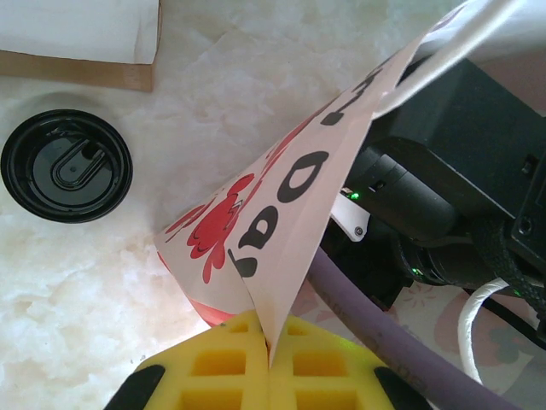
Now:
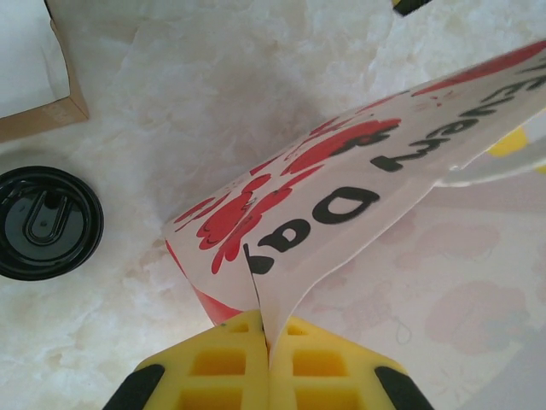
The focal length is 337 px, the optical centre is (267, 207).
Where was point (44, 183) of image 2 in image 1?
[89, 132]
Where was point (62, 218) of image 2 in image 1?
[92, 170]
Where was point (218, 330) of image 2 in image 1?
on the gripper
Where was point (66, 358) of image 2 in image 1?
[34, 308]
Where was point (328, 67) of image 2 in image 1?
hidden
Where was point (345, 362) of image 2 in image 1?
on the gripper
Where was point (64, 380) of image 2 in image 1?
[23, 330]
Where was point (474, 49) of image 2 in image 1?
hidden
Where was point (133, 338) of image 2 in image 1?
[108, 312]
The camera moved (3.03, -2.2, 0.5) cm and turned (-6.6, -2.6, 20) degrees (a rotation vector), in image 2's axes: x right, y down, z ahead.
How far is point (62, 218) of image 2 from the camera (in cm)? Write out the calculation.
In image 1: (92, 170)
Lens distortion: small
Without the rotation = (92, 170) rotated by (6.6, 2.6, -20) degrees = (101, 191)
Shift in x = 101 - 62 = 39 px
Pixels from centre = 101 - 267 = -166 px
Depth = (focal length · move right - pixels from centre · move ahead) / shift = (337 · 3.03 - (-166) · 0.5) / 39 = (1021.11 - (-83)) / 39 = 1104.11 / 39 = 28.3 cm
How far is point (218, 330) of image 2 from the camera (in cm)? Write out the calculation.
In image 1: it moves with the camera, so can't triangulate
Depth by eye ≈ 8.0 cm
